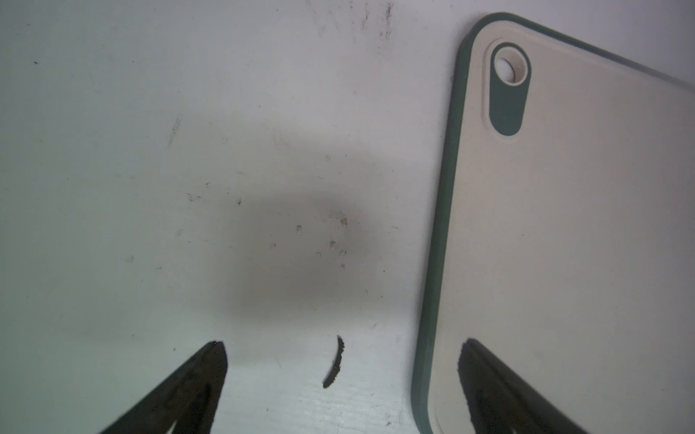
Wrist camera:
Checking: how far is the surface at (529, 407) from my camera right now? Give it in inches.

around 2.5 inches

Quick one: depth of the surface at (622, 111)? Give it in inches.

around 7.4 inches

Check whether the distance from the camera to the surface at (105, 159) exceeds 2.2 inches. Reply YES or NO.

YES

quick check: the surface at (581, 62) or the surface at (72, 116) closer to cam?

the surface at (72, 116)

